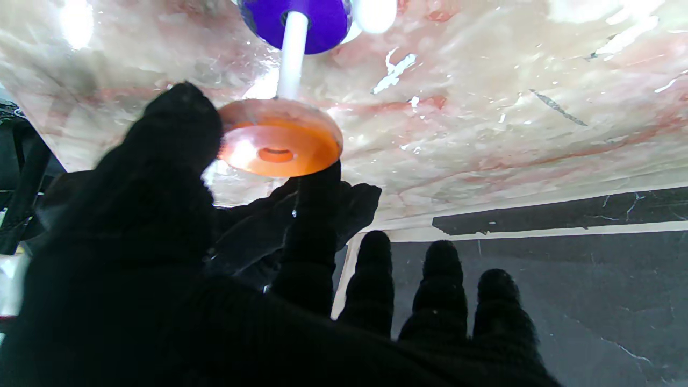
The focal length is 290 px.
the surface at <544, 251> camera range ... 0.484 metres.
the surface at <393, 58> distance from viewpoint ... 0.198 metres.
the surface at <384, 140> depth ... 0.307 metres.
